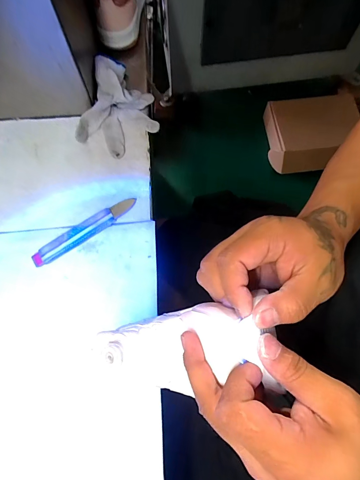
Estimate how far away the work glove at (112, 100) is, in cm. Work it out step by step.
Edge pixels: (106, 56), (82, 143)
True size across the line of sight ≈ 14.7 cm
Size in the image = √((106 − 82)² + (143 − 56)²) = 90 px
Focal length ≈ 300 px
Depth = focal length × true size / size in the image = 300 × 14.7 / 90 = 49.0 cm
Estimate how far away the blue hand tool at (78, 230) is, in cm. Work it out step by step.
Edge pixels: (33, 263), (135, 198)
True size across the line of sight ≈ 17.6 cm
Size in the image = √((135 − 33)² + (263 − 198)²) = 121 px
Depth = focal length × true size / size in the image = 300 × 17.6 / 121 = 43.6 cm
